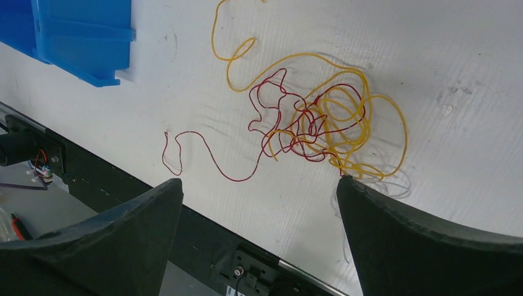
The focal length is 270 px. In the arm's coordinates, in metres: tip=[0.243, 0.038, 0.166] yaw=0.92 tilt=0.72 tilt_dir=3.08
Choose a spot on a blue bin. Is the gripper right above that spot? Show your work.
Blue bin: pixel (75, 33)
Spot straight below the gripper: (324, 128)
Error right in the image ≈ -0.262 m
Error up in the image ≈ 0.098 m
Image right, in the arm's axes = (cos(yaw), sin(yaw)) = (cos(0.92), sin(0.92)) = (0.606, 0.796)
Image up, in the arm's axes = (-sin(yaw), cos(yaw)) = (-0.796, 0.606)
Move = error right × image right + error up × image up = -0.262 × (0.606, 0.796) + 0.098 × (-0.796, 0.606) = (-0.237, -0.149) m
New position = tip + move = (0.243, 0.038) + (-0.237, -0.149) = (0.006, -0.111) m
Distance to move = √((-0.237)² + (-0.149)²) = 0.280 m
Lined up (within 0.02 m)? 0.280 ≥ 0.02, so no
